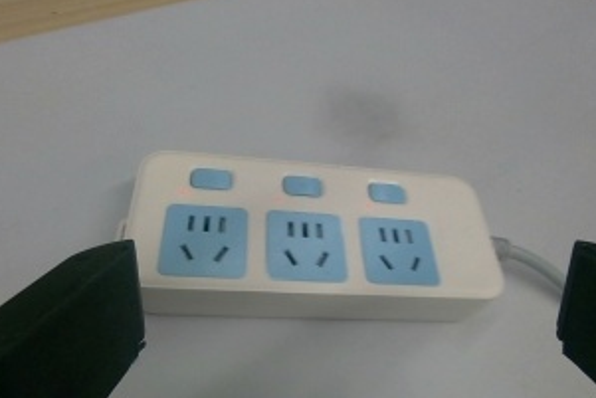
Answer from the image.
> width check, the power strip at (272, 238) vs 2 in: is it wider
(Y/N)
Y.
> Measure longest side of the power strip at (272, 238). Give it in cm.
16.5 cm.
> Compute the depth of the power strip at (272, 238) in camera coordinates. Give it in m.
0.182 m.
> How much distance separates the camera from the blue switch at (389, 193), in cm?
20.9 cm.
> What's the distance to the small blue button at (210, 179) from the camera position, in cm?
19.3 cm.
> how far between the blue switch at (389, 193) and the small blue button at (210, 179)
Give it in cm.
8.5 cm.
